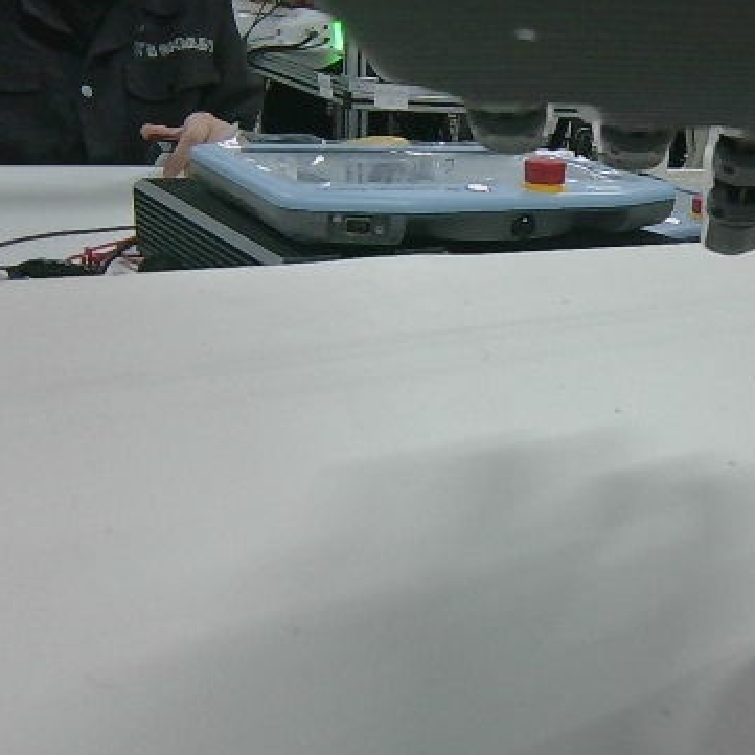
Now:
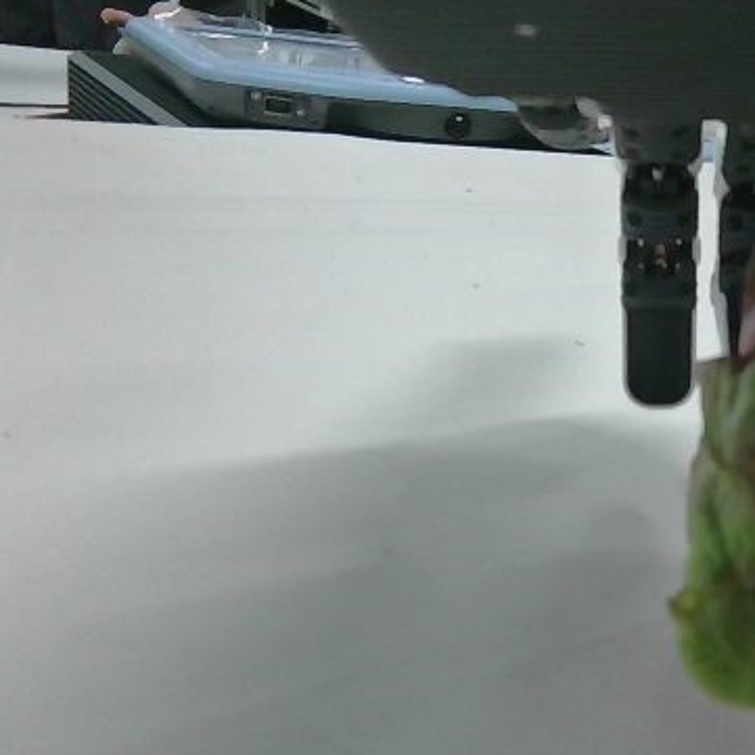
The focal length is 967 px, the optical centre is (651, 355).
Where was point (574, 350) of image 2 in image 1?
[731, 473]
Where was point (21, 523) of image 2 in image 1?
[347, 728]
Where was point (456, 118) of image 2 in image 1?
[522, 219]
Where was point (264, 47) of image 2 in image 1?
[320, 160]
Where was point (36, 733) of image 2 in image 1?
out of view
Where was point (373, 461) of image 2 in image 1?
[612, 621]
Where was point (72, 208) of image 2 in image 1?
[233, 371]
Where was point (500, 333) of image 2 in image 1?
[661, 463]
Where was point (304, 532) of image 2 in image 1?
[586, 706]
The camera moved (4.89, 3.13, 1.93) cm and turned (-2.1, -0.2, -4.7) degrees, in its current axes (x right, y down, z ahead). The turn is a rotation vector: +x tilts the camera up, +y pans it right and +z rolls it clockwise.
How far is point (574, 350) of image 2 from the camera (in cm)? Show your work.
Match in image 1: (731, 473)
Lens distortion: small
With the camera's turn undone = (731, 473) rotated by (2.1, 0.2, 4.7) degrees = (726, 444)
Parallax in x = 726 - 574 = 152 px
Pixels from centre = 726 - 651 = 75 px
Depth = (focal length × move right - pixels from centre × move ahead) / parallax = (967 × 4.89 - 75 × 1.93) / 152 = (4728.63 - 144.75) / 152 = 4583.88 / 152 = 30.2 cm
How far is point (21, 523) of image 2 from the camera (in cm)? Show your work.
Match in image 1: (347, 728)
Lens distortion: small
With the camera's turn undone = (347, 728) rotated by (2.1, 0.2, 4.7) degrees = (327, 662)
Parallax in x = 327 - 21 = 306 px
Pixels from centre = 327 - 651 = -324 px
Depth = (focal length × move right - pixels from centre × move ahead) / parallax = (967 × 4.89 - (-324) × 1.93) / 306 = (4728.63 - (-625.32)) / 306 = 5353.95 / 306 = 17.5 cm
